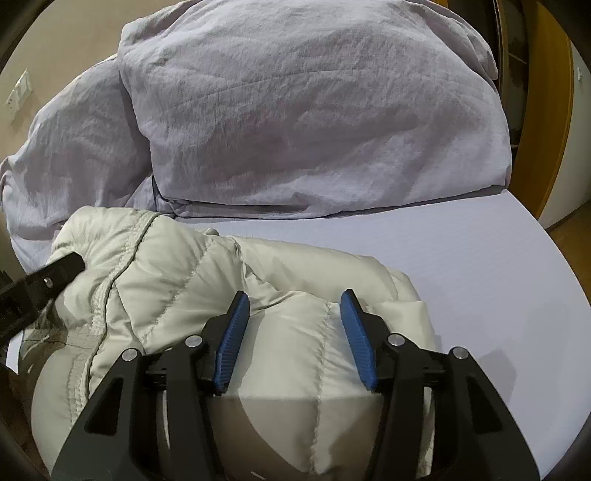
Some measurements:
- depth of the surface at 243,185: 25.7 centimeters
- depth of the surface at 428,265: 19.7 centimeters
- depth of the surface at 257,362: 9.3 centimeters
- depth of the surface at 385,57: 16.5 centimeters
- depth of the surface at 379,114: 19.7 centimeters
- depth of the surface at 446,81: 17.9 centimeters
